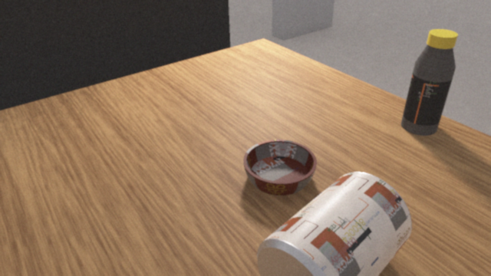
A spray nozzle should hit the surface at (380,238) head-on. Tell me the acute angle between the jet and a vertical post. 52 deg
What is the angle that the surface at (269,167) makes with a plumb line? 90 deg
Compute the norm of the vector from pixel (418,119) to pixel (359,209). 252 mm
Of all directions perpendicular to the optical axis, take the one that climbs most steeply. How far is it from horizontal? 56 deg
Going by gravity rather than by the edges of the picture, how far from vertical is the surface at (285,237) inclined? 67 deg
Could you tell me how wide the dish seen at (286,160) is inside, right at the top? 73 mm
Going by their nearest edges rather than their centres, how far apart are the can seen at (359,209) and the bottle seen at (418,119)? 196 mm
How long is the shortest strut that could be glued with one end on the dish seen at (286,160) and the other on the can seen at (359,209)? 43 mm
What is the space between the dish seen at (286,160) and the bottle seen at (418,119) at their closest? 153 mm
